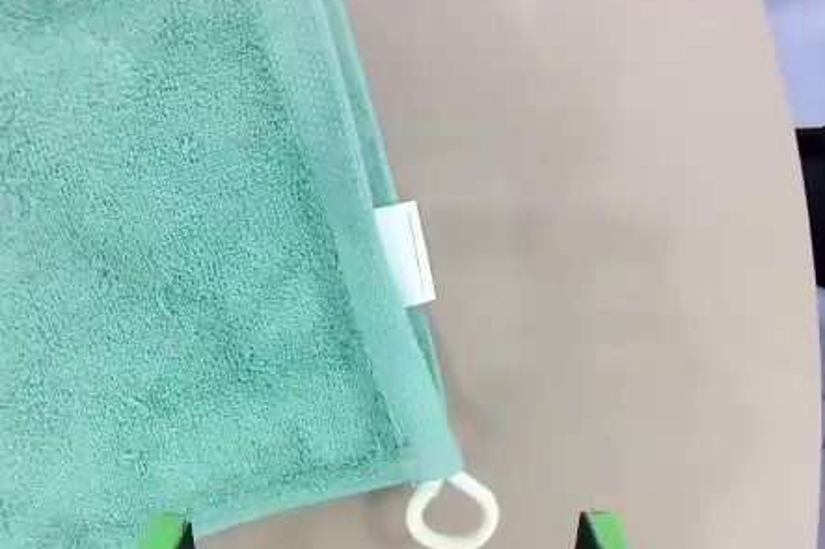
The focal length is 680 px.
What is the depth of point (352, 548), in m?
0.223
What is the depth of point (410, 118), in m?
0.197
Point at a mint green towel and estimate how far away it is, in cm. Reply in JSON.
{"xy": [82, 116], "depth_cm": 17.4}
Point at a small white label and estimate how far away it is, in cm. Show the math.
Pixel: (401, 231)
Endpoints: (394, 206), (418, 303)
Size in pixels = sqrt((418 - 394)**2 + (303 - 206)**2) = 100 px
Actual size ~ 3.1 cm
Distance from the camera = focal length * actual size / size in pixels = 680 * 3.1 / 100 = 21.1 cm
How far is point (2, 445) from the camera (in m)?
0.188
